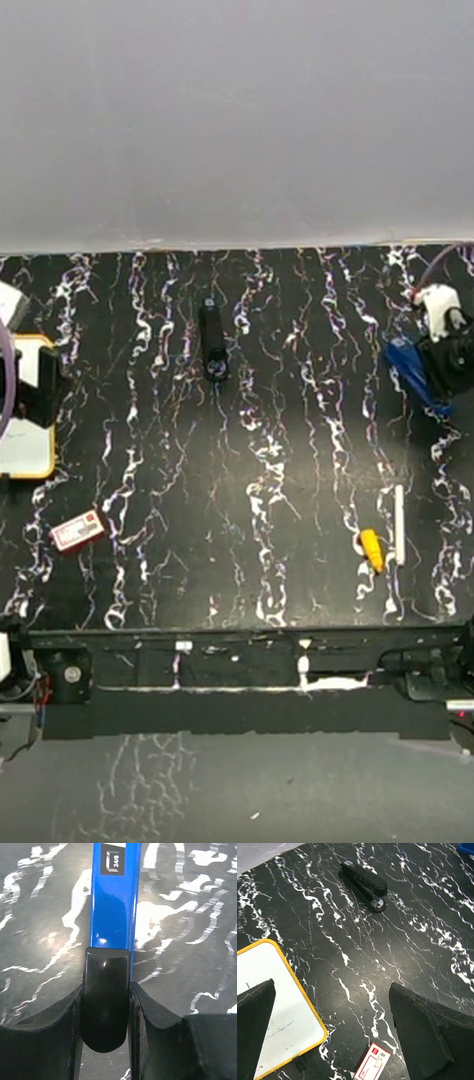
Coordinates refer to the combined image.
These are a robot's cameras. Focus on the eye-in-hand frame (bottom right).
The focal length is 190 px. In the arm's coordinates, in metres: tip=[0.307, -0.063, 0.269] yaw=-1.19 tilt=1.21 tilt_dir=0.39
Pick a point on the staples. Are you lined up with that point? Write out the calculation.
Staples: pixel (372, 1065)
Going straight down, the gripper lands at: (336, 1015)
Error right in the picture ≈ 0.064 m
Error up in the picture ≈ -0.089 m
Picture right, in the arm's axes = (cos(yaw), sin(yaw)) = (cos(-1.19), sin(-1.19)) = (0.372, -0.928)
Picture up, in the arm's axes = (-sin(yaw), cos(yaw)) = (0.928, 0.372)
Move = error right · picture right + error up · picture up = 0.064 · (0.372, -0.928) + (-0.089) · (0.928, 0.372) = (-0.059, -0.092) m
Goal = tip + move = (0.307, -0.063) + (-0.059, -0.092) = (0.248, -0.155) m
Distance to move = √((-0.059)² + (-0.092)²) = 0.109 m
Lined up (within 0.02 m)? 0.109 ≥ 0.02, so no
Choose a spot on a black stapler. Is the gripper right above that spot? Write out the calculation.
Black stapler: pixel (365, 885)
Going straight down, the gripper lands at: (336, 1015)
Error right in the picture ≈ 0.065 m
Error up in the picture ≈ 0.279 m
Picture right, in the arm's axes = (cos(yaw), sin(yaw)) = (cos(-1.19), sin(-1.19)) = (0.372, -0.928)
Picture up, in the arm's axes = (-sin(yaw), cos(yaw)) = (0.928, 0.372)
Move = error right · picture right + error up · picture up = 0.065 · (0.372, -0.928) + 0.279 · (0.928, 0.372) = (0.283, 0.043) m
Goal = tip + move = (0.307, -0.063) + (0.283, 0.043) = (0.590, -0.020) m
Distance to move = √(0.283² + 0.043²) = 0.286 m
Lined up (within 0.02 m)? 0.286 ≥ 0.02, so no
